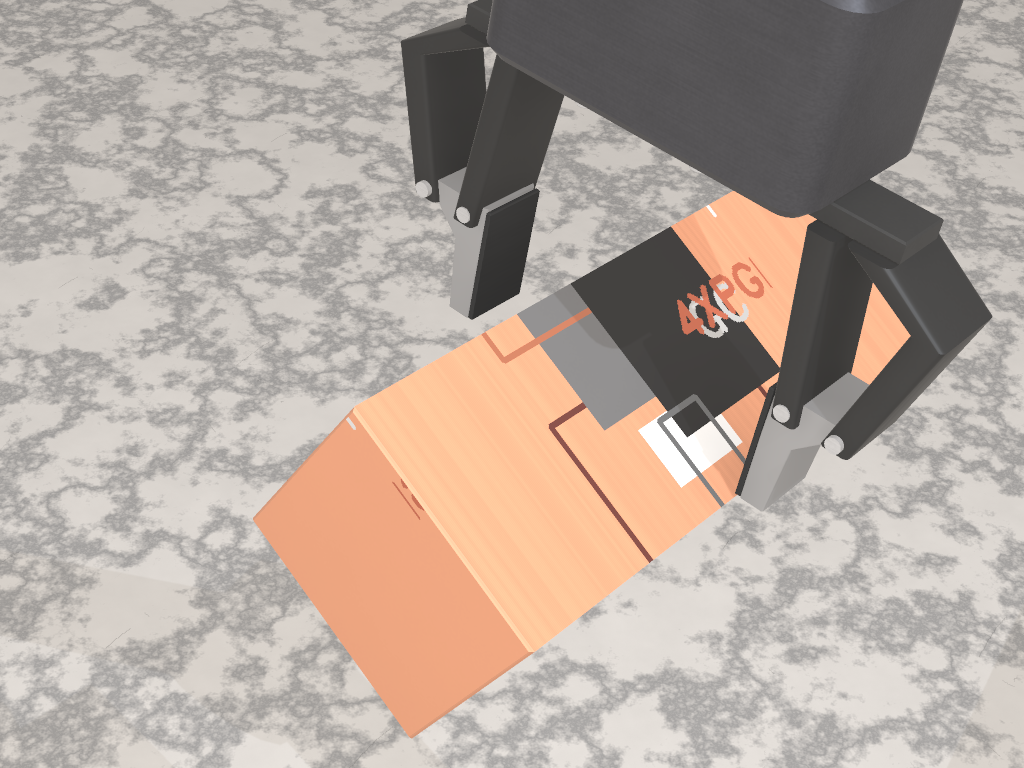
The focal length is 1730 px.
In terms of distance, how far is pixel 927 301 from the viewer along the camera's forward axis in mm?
385

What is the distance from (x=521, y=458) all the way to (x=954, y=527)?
4.254 ft

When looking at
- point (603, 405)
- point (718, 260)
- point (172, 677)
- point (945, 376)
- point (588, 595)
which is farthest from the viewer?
point (945, 376)

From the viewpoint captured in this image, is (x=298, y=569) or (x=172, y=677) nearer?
(x=298, y=569)

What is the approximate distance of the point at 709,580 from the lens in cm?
156.3

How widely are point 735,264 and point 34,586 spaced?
1157 millimetres

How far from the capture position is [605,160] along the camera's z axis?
2.172 metres

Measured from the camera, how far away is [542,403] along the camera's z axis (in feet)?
1.401

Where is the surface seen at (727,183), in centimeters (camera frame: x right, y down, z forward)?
(4.8, -4.4, 38.3)

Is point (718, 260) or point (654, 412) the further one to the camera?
point (718, 260)

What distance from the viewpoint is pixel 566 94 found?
405 mm

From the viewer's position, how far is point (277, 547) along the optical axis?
1.453ft

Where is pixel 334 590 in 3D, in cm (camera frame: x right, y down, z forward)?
(-4.4, 5.2, 43.3)

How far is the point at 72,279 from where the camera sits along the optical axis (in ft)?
6.246

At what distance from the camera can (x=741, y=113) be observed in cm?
37.2

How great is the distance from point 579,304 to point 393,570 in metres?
0.087

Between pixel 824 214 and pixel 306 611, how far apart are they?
116.8 cm

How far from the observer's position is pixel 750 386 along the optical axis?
46.6 cm

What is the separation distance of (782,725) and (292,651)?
415 mm

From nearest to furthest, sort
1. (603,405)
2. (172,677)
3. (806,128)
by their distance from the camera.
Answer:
(806,128) → (603,405) → (172,677)

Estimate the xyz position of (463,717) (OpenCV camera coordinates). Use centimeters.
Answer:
(-4.0, 27.3, 141.8)

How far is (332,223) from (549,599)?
1.654 metres
